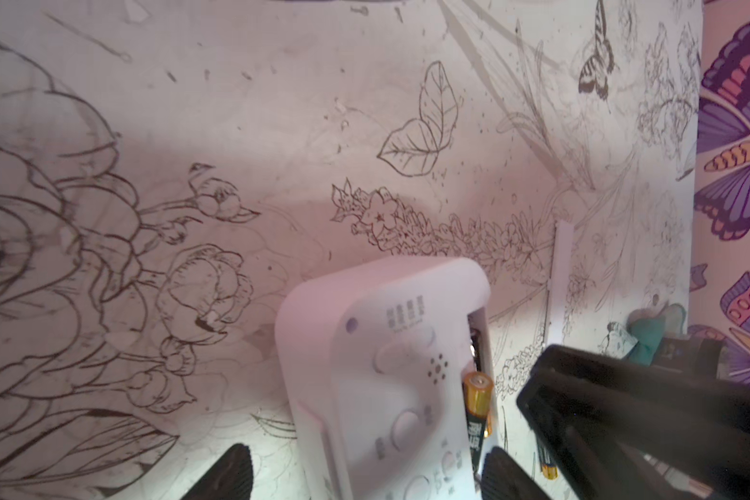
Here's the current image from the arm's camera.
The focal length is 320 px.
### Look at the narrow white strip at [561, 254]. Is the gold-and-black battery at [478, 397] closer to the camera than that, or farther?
closer

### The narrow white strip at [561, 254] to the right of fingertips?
yes

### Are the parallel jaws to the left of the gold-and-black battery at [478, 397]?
yes

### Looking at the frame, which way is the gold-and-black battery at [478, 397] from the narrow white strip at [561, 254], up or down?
down

